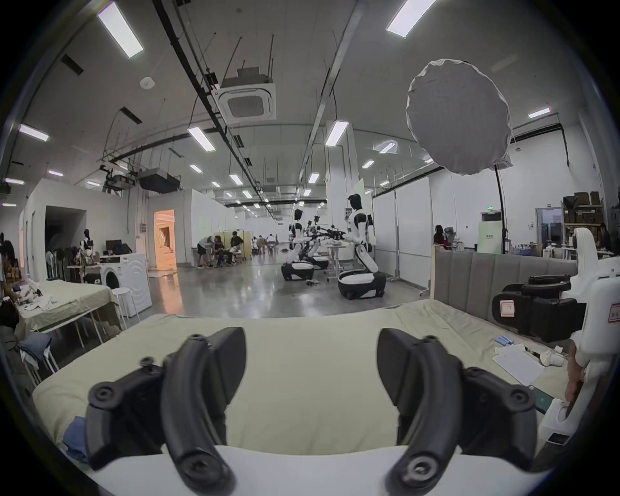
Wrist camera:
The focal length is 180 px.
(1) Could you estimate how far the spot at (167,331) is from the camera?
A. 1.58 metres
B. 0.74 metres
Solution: B
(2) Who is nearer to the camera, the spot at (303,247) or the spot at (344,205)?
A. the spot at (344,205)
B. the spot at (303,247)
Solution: B
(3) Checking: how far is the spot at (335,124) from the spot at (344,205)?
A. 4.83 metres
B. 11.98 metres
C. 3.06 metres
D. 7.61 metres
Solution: C
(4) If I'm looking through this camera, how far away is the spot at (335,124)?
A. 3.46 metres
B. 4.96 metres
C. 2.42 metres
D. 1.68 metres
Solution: A
